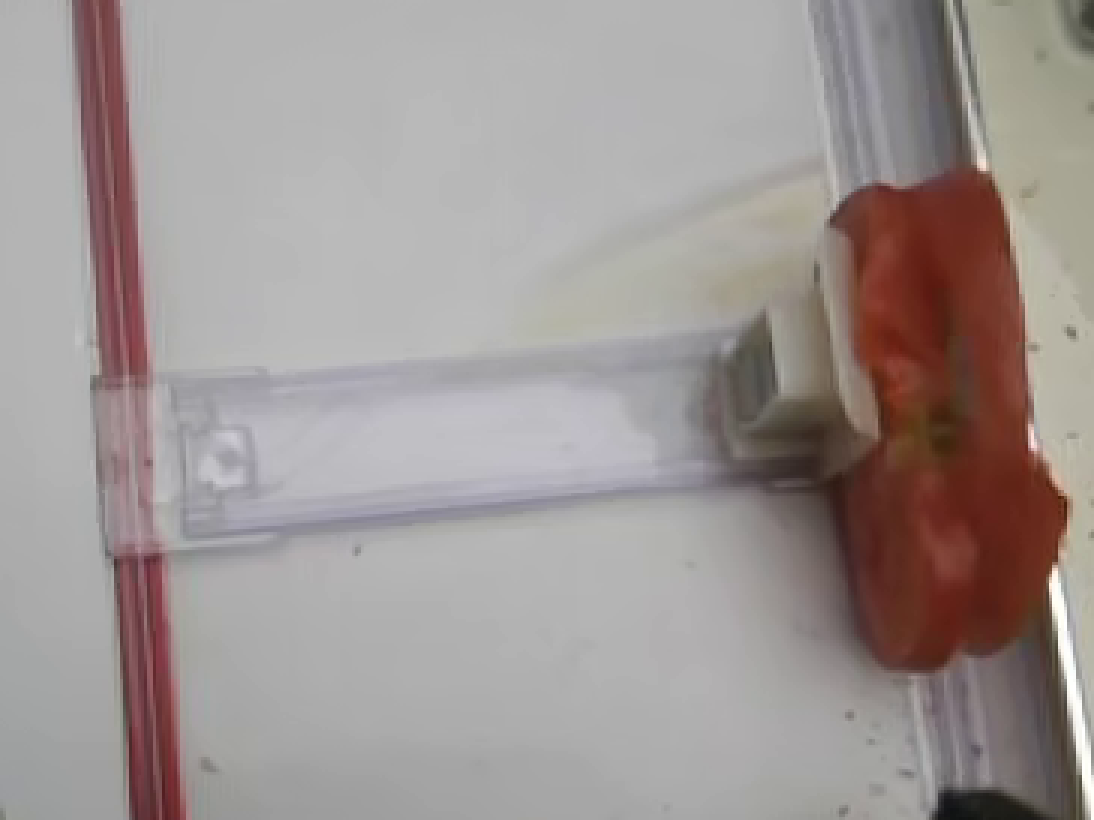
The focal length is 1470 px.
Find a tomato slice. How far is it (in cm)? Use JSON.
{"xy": [954, 512], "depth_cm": 26.4}
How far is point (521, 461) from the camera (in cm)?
31.8
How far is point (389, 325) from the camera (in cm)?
32.2
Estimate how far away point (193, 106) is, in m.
0.329
